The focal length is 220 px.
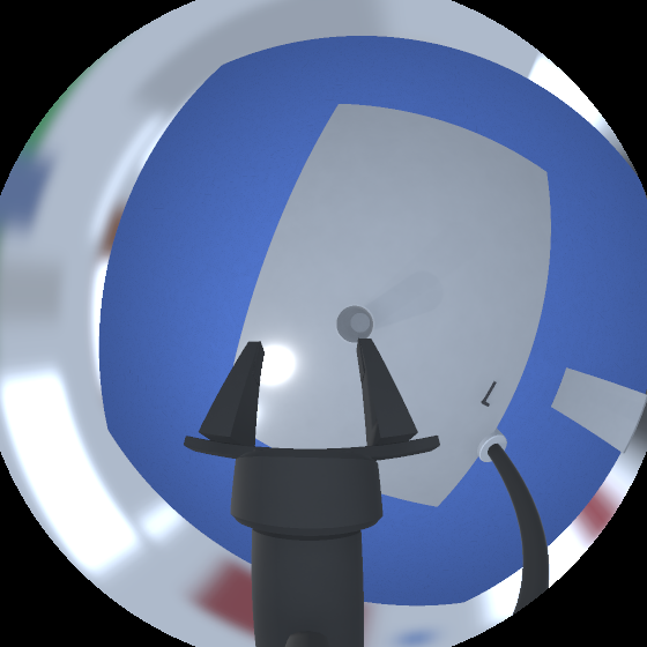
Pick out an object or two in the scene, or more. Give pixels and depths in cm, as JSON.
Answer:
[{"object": "hex key", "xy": [488, 394], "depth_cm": 40.0}, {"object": "cup", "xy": [355, 324], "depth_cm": 48.7}]

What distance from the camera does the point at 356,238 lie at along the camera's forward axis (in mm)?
483

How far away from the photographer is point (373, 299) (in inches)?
18.83

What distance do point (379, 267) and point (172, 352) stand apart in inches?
87.40

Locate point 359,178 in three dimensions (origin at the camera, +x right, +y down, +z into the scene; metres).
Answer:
(0.095, -0.379, 0.473)

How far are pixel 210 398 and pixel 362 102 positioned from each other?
10.338 ft

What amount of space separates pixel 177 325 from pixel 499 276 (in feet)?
7.73

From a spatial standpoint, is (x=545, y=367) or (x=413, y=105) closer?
(x=545, y=367)

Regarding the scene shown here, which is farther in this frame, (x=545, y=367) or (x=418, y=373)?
(x=545, y=367)

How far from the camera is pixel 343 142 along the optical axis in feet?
1.57

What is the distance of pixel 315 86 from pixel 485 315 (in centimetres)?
284.5

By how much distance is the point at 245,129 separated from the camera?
158.4 centimetres

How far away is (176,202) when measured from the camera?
1838mm

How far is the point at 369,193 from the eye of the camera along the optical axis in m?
0.47

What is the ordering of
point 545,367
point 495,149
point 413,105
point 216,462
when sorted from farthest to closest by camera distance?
point 216,462 > point 413,105 > point 545,367 > point 495,149

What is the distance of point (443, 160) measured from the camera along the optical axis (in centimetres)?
40.9

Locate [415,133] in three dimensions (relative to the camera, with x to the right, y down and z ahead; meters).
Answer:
(0.270, -0.559, 0.421)

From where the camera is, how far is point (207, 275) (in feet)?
5.52
